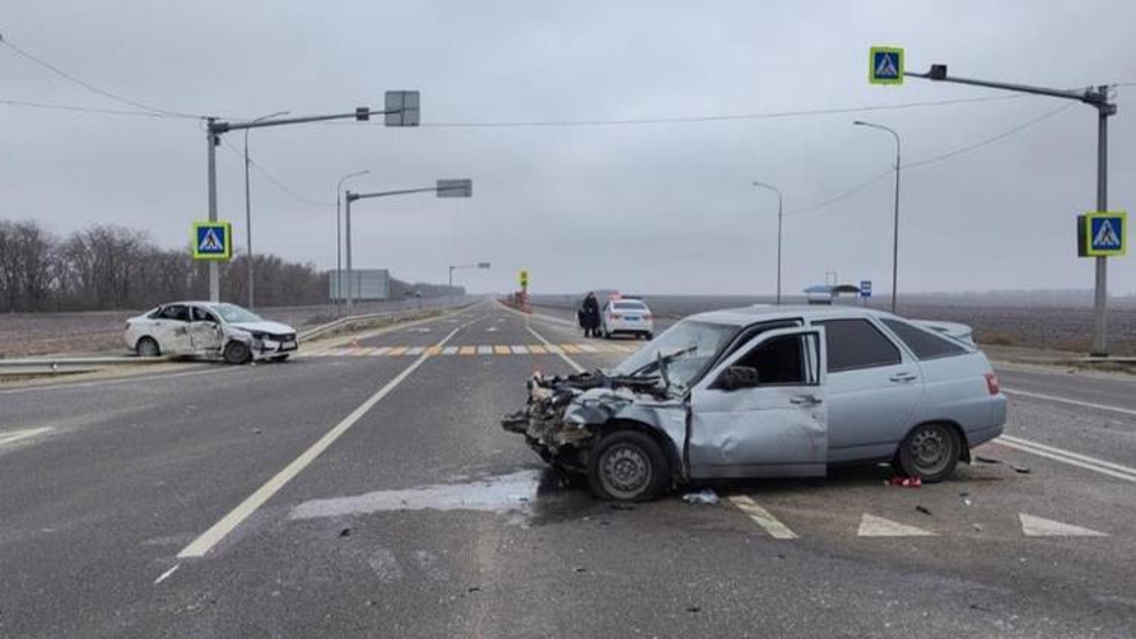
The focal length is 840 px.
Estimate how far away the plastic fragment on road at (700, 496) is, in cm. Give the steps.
Endpoints: (681, 497), (719, 497)
Physical size ≈ 31.4 cm
Apparent size = 719 − 681 = 38 px
Depth = focal length × physical size ÷ apparent size = 840 × 31.4 ÷ 38 = 694.1 cm
